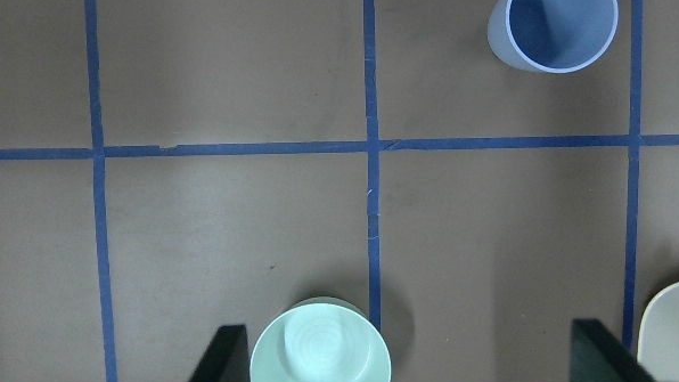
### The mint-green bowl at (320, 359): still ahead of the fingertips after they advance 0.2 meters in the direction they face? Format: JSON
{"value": true}

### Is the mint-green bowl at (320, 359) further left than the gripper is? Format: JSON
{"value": true}

